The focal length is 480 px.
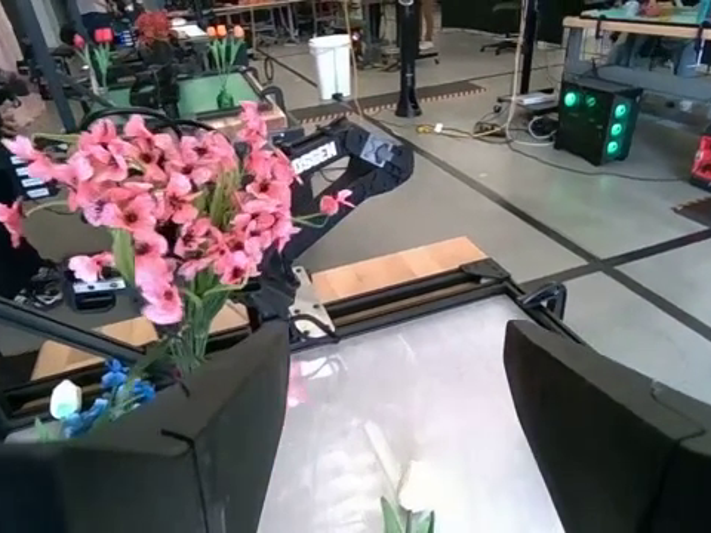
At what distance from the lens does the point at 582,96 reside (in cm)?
331.0

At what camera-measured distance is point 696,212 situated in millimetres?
2654

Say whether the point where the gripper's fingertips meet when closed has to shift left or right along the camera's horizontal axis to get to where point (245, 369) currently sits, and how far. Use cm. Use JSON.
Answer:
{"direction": "left", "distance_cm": 2.7}

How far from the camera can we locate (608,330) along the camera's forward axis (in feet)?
6.342

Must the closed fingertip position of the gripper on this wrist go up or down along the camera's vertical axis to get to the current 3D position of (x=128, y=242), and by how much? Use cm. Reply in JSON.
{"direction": "up", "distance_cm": 3.3}

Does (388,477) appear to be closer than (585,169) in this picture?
Yes

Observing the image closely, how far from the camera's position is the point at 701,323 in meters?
1.917

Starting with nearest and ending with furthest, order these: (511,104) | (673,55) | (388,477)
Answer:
1. (388,477)
2. (673,55)
3. (511,104)

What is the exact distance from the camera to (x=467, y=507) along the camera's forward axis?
479mm

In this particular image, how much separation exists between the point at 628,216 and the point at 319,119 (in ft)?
10.070

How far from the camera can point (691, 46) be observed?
2834 mm

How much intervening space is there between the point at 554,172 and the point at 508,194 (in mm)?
475

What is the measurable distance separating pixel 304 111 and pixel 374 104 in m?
0.744

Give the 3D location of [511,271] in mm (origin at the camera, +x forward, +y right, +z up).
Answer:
(2353, 760, -25)

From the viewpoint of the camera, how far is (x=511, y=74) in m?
5.279

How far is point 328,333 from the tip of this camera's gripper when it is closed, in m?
0.595

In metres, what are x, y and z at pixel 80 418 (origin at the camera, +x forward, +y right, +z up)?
(0.569, -0.332, -0.183)

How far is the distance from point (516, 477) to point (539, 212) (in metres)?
2.549

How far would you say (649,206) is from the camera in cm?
276.1

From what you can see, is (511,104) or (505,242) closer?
(505,242)

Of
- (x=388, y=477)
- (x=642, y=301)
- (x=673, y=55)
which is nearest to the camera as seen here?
(x=388, y=477)

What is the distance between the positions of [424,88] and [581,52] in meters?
2.061

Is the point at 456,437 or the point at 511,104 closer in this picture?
the point at 456,437

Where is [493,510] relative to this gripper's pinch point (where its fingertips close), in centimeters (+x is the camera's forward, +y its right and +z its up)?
(36.5, 12.8, -22.2)

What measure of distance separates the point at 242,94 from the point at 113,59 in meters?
0.571

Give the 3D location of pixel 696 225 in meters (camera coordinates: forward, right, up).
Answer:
(2.538, 1.799, 0.215)

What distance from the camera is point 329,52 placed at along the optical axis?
16.943 feet
